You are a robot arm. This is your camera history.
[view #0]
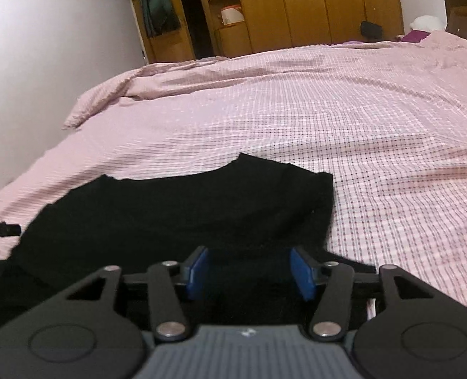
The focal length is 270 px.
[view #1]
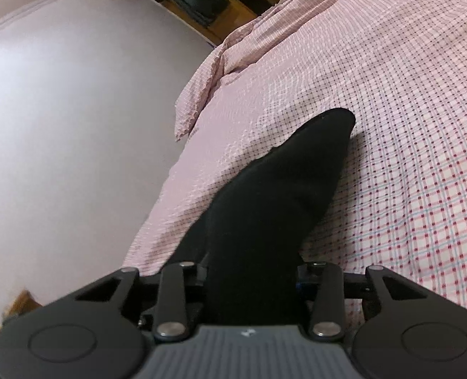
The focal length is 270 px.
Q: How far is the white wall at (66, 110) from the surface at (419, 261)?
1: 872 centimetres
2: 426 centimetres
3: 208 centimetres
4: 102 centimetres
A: 3
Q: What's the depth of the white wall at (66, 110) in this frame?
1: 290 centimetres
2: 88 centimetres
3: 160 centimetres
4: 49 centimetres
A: 3
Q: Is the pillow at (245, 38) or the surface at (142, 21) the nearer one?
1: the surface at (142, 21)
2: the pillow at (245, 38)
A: 2
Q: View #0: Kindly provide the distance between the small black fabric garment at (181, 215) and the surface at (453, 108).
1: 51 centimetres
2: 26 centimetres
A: 1
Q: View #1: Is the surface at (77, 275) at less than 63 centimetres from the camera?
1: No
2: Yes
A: 1
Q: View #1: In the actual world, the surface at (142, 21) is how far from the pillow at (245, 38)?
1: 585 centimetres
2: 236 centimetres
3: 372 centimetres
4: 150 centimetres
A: 2
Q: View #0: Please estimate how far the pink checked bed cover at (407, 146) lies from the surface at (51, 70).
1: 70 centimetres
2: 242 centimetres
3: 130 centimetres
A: 2
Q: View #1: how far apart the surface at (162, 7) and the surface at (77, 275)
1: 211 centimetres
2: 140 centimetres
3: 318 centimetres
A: 3
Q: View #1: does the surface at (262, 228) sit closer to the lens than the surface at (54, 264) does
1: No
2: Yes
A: 2
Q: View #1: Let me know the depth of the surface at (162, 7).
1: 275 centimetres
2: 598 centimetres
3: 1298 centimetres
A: 1
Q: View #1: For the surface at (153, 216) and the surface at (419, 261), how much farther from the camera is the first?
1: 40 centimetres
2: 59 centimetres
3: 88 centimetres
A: 2
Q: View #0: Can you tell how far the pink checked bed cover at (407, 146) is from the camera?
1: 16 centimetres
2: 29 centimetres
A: 2
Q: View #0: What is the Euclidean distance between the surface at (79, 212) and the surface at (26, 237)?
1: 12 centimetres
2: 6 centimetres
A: 1
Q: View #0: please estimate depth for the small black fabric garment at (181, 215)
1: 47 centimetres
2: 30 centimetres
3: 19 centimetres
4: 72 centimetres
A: 2
